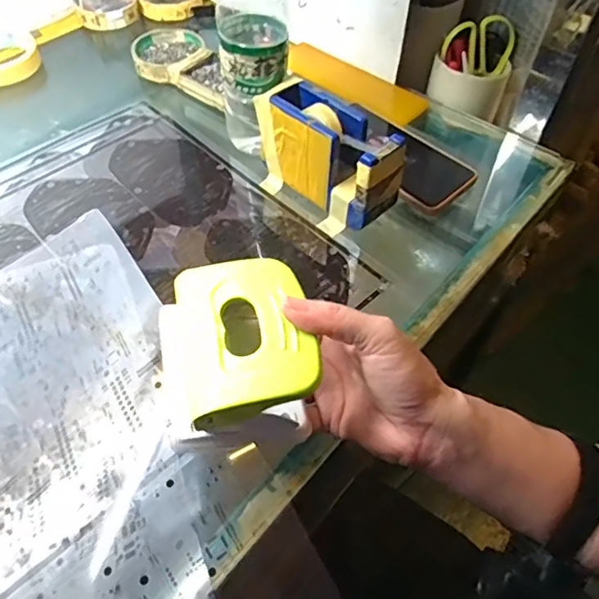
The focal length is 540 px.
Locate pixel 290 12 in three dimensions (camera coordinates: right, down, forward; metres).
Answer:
(-0.012, -0.355, 0.669)

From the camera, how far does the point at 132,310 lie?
1.159ft

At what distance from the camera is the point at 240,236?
47.9 cm

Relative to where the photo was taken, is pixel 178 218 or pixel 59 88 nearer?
pixel 178 218

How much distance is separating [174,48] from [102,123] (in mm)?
161

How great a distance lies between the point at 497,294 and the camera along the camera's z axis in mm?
582

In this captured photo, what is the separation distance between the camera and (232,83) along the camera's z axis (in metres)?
0.486

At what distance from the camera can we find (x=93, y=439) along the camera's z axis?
0.348 meters

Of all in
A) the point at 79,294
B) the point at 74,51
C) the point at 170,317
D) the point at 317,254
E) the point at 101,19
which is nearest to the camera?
the point at 170,317

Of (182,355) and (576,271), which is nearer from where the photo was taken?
(182,355)

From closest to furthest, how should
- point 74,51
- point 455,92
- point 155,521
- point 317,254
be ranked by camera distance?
point 155,521 < point 317,254 < point 455,92 < point 74,51

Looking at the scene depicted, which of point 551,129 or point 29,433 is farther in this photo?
point 551,129

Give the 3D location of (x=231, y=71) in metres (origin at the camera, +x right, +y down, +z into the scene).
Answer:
(-0.060, -0.203, 0.480)

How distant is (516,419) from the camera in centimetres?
33.2

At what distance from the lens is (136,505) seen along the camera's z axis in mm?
308

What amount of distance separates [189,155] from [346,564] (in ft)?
1.355

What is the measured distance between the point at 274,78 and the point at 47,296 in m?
0.267

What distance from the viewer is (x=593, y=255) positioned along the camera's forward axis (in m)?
1.519

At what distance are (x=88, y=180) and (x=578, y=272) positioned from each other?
1.461m

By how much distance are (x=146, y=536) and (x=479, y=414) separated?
200mm

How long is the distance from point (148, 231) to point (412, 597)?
1.267 feet

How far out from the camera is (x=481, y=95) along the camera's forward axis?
0.594m

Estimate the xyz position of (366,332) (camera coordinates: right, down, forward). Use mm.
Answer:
(37, 18, 296)
